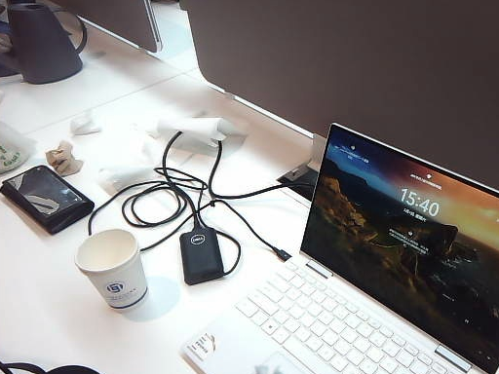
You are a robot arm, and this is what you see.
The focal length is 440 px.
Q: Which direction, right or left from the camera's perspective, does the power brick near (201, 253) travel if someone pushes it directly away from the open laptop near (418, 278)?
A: left
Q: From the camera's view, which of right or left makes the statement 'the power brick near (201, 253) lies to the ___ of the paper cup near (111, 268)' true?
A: right
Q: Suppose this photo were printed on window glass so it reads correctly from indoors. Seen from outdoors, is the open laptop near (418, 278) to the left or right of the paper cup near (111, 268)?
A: left
